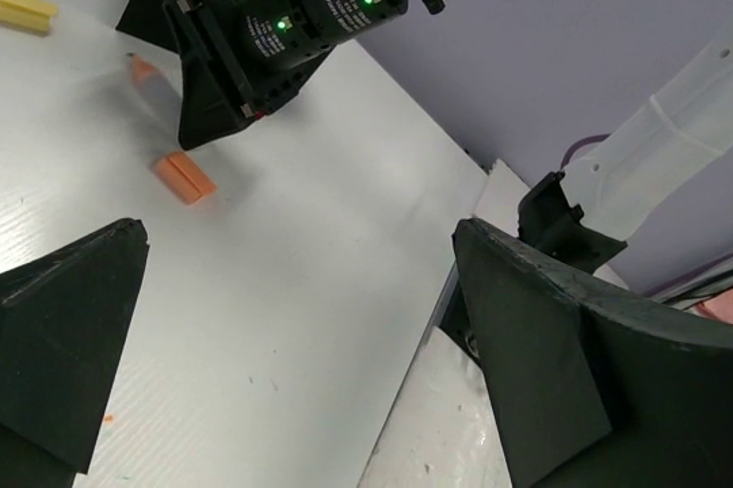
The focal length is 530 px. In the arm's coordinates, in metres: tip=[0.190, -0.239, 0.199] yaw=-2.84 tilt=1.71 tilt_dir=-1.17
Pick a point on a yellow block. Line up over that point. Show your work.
Yellow block: at (19, 10)
Going straight down, the gripper lands at: (88, 450)
Offset right in the picture ≈ -0.148 m
Offset up in the picture ≈ 0.266 m
Picture right, in the arm's axes = (cos(yaw), sin(yaw)) = (cos(-2.84), sin(-2.84)) = (-0.955, -0.297)
Picture up, in the arm's axes = (-sin(yaw), cos(yaw)) = (0.297, -0.955)
Move = offset right × picture right + offset up × picture up = -0.148 × (-0.955, -0.297) + 0.266 × (0.297, -0.955) = (0.220, -0.210) m
Goal = tip + move = (0.190, -0.239) + (0.220, -0.210) = (0.410, -0.449) m
Distance to move = √(0.220² + (-0.210)²) = 0.304 m
Lined up already (within 0.02 m)? 0.304 ≥ 0.02, so no
